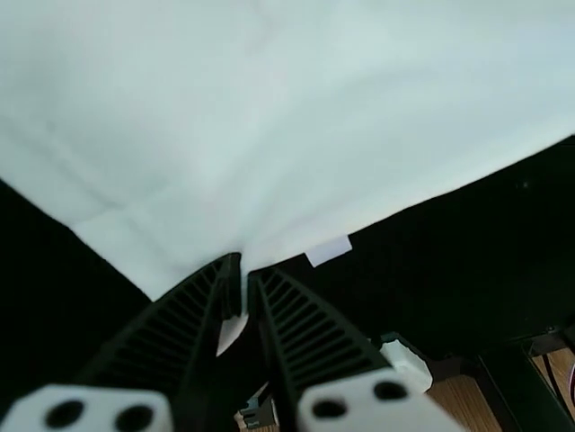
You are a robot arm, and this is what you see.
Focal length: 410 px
- From this vantage point, how far off is the surface at 153,55?
- 0.126 m
- Work out which of the surface at 89,121 and the surface at 123,251 is closer to the camera.
- the surface at 89,121
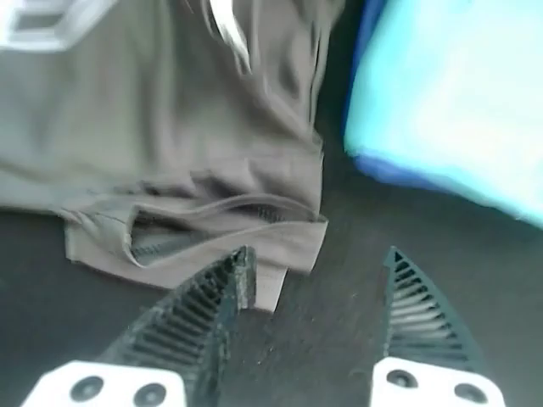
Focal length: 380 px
- From this vantage point, how far off is the grey sleeve at 212,233?
- 0.208 m
- Work out which of the surface at 394,16 and the surface at 335,38 is closer to the camera.
- the surface at 394,16
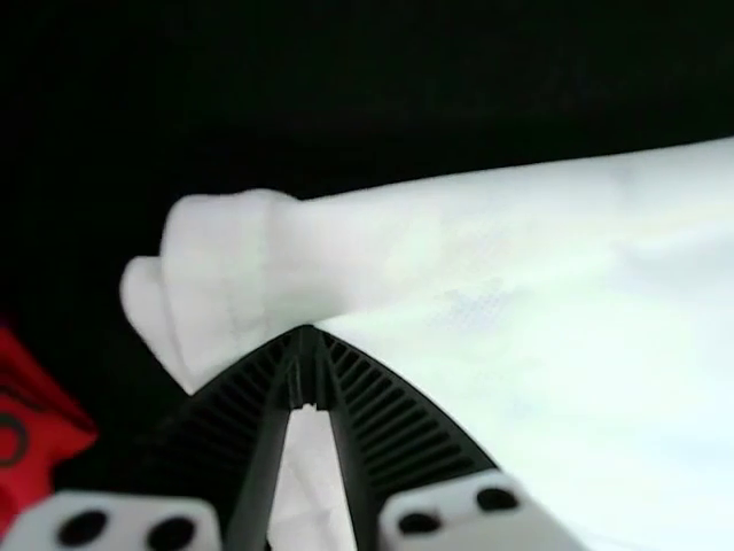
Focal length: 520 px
- From this vantage point, how far off is the white shirt at 516,264?
- 0.138 m
- Work out which of the surface at 189,372 and the surface at 117,515 is closer to the camera.
- the surface at 117,515
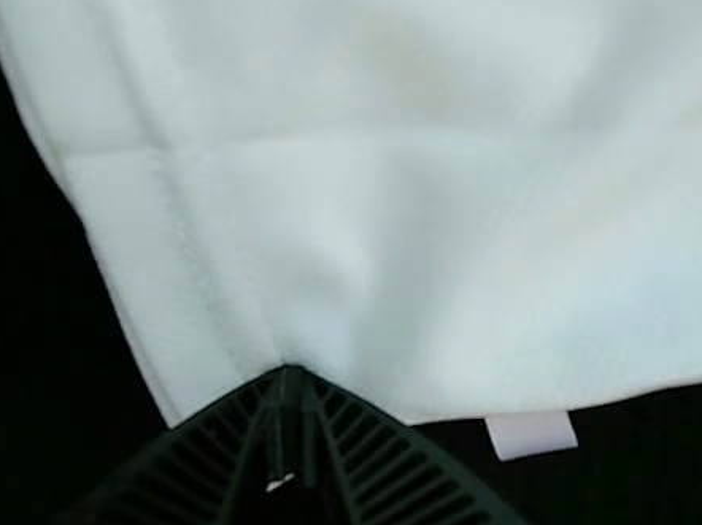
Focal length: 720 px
- From this vantage point, how far off is the white shirt at 502,130?
- 0.146 m
